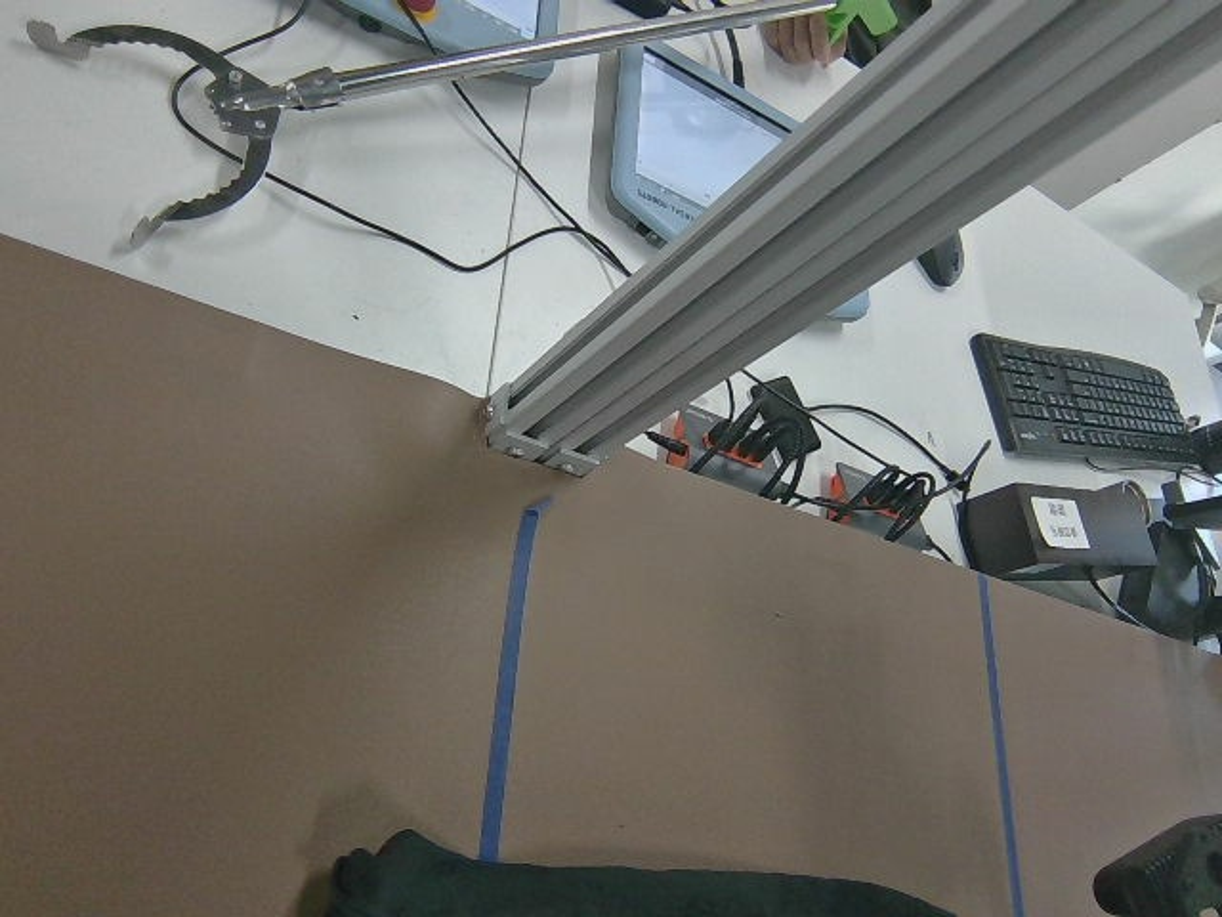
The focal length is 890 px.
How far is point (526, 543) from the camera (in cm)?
48.5
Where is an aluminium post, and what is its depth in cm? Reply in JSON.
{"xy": [764, 249], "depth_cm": 33.7}
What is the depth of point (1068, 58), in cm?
24.9
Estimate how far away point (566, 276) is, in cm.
71.4
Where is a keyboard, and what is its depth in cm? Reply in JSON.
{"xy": [1081, 390], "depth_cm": 109.4}
